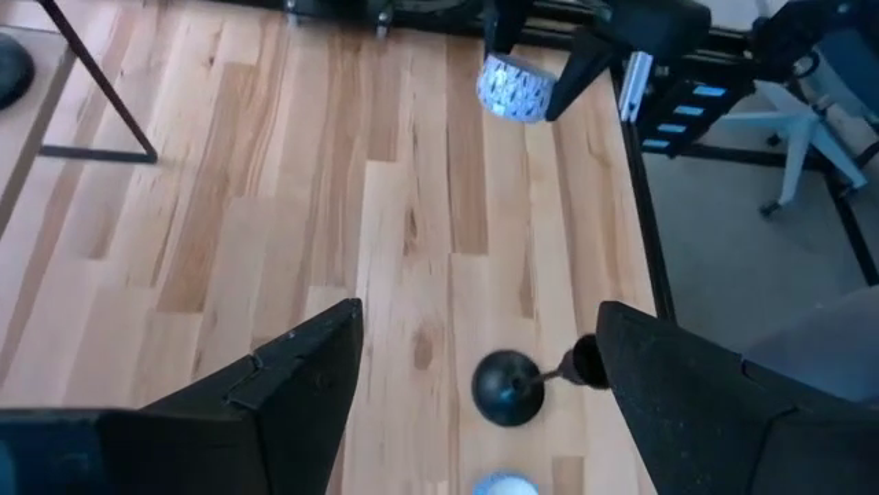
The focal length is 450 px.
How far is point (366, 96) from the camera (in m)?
0.522
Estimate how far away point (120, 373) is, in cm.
36.6
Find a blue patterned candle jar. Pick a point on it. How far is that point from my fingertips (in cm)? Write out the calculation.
Where the fingertips would meet: at (483, 329), depth ≈ 11.0 cm
Blue patterned candle jar: at (514, 87), depth ≈ 32.0 cm
Ahead = object depth - fingertip depth = 32.0 - 11.0 = 21.0 cm
Right of the fingertips ≈ 4.2 cm
Down from the fingertips ≈ -13.8 cm
Total distance = sqrt(ahead^2 + right^2 + down^2) = sqrt(21.0^2 + 4.2^2 + (-13.8)^2) = 25.5 cm
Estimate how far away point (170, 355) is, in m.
0.378
